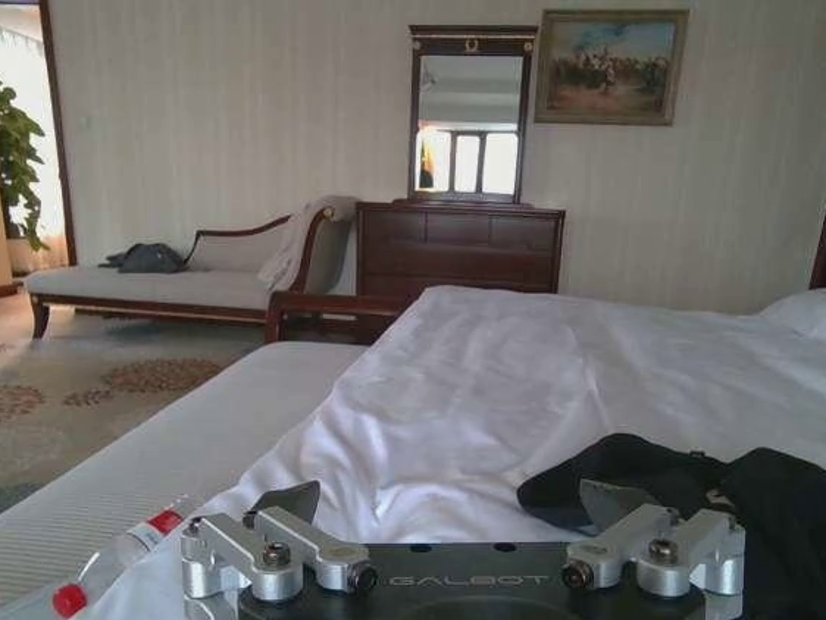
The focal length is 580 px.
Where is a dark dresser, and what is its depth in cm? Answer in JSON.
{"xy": [415, 243], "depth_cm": 324.6}
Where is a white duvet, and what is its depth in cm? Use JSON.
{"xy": [487, 385], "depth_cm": 90.0}
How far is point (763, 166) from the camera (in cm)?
332.6
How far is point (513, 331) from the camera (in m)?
1.247
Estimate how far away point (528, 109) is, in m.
3.401
